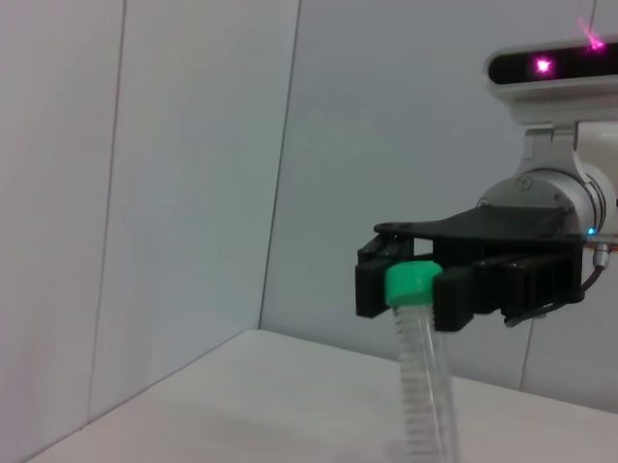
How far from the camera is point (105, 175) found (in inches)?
19.98

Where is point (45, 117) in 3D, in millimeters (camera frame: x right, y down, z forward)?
(-187, -86, 433)

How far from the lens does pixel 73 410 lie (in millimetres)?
531

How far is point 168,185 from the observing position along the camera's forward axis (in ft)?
1.975

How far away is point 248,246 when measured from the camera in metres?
0.816

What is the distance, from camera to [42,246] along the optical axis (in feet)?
1.492

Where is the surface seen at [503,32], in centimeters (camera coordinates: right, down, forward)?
(25.6, -25.7, 75.5)

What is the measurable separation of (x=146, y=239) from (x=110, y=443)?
0.623 ft

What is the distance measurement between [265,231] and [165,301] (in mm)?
252

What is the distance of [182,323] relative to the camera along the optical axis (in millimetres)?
686

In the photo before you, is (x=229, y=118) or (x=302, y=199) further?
(x=302, y=199)

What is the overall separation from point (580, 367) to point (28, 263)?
0.689 metres

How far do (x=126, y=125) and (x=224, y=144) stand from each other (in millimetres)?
185

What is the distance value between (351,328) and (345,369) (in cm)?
9.3

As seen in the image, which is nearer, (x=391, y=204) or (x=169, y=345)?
(x=169, y=345)

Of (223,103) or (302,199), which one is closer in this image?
(223,103)

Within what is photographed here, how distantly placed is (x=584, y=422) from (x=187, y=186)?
55.9 centimetres

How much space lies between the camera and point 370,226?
0.834m

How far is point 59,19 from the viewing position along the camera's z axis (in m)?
0.426

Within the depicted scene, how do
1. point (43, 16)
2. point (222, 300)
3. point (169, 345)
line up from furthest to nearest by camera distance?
point (222, 300), point (169, 345), point (43, 16)

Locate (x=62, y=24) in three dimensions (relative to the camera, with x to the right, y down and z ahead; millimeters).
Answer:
(-173, -152, 429)

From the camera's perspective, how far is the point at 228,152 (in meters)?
0.708

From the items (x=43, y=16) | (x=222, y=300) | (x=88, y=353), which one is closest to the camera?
(x=43, y=16)
